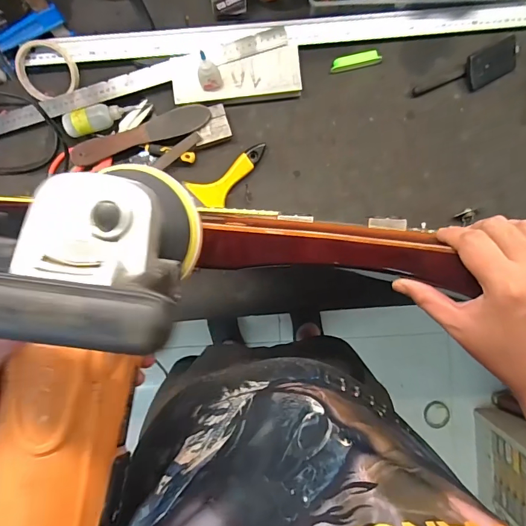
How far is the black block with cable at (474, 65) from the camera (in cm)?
61.7
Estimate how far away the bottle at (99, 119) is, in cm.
61.9
